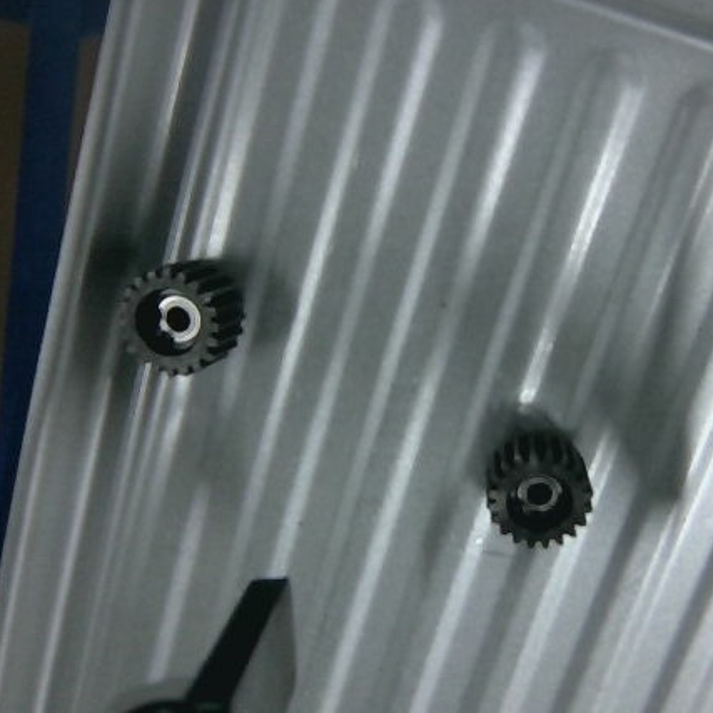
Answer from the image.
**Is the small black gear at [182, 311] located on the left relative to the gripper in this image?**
yes

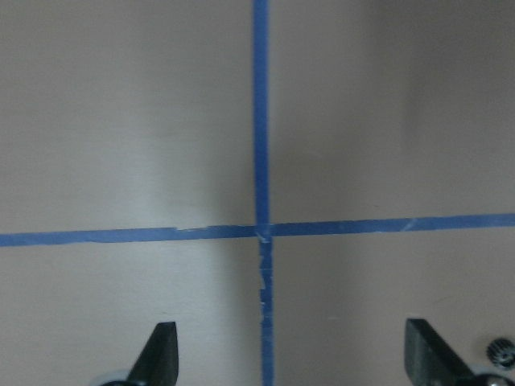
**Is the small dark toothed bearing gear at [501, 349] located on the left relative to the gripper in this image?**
no

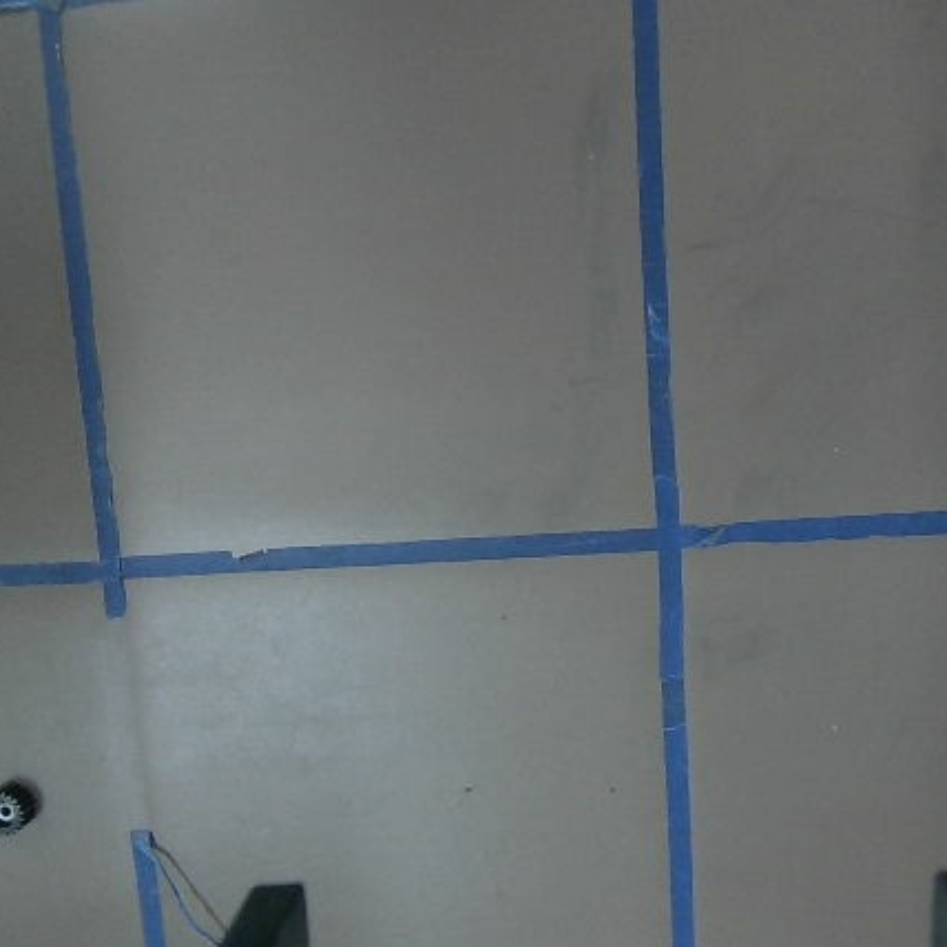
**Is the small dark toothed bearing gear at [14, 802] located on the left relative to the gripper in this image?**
yes

